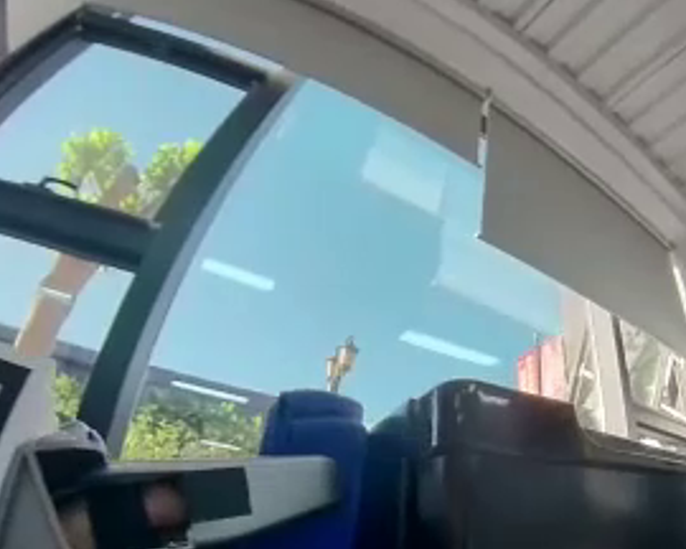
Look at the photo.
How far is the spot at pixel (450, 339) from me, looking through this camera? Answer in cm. 121.8cm
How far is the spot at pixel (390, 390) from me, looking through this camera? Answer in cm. 107.6cm
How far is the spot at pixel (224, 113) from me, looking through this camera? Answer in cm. 145.2cm
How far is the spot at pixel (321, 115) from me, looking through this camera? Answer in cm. 155.8cm
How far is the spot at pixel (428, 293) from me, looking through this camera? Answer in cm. 128.6cm
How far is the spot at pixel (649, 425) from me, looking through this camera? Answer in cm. 126.5cm
